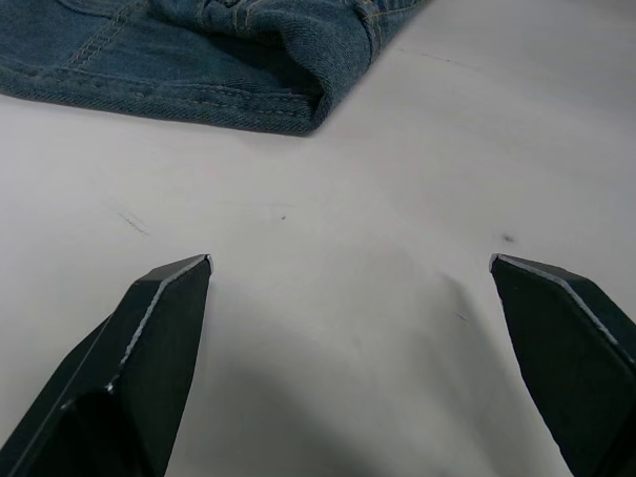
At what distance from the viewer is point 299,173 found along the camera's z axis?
0.474 ft

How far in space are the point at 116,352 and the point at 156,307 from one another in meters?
0.010

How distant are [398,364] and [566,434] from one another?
0.041 m

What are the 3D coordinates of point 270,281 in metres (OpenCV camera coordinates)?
(-0.013, 0.012, 0.119)

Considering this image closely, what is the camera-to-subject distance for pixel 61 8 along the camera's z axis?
212 mm

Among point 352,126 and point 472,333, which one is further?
point 352,126

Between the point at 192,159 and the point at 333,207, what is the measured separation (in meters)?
0.054

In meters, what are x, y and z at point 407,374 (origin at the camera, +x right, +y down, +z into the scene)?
(0.022, 0.034, 0.104)

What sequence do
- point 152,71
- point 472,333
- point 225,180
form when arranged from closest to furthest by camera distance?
point 472,333 < point 225,180 < point 152,71

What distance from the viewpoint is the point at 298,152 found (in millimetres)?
150

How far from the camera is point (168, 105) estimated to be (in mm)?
161

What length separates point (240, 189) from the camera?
14.0cm

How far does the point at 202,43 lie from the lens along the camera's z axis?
0.186 metres

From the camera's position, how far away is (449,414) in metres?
0.098

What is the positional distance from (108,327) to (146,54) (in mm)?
157

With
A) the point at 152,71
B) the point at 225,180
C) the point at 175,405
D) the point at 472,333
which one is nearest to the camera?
the point at 175,405

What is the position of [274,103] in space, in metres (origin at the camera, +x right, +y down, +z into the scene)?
(-0.017, -0.052, 0.161)

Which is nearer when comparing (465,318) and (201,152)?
(465,318)

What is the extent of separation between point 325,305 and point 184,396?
0.153 feet

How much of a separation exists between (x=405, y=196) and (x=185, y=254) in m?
0.073

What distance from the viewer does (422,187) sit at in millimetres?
142

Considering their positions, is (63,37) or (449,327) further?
(63,37)

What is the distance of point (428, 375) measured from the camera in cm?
10.3
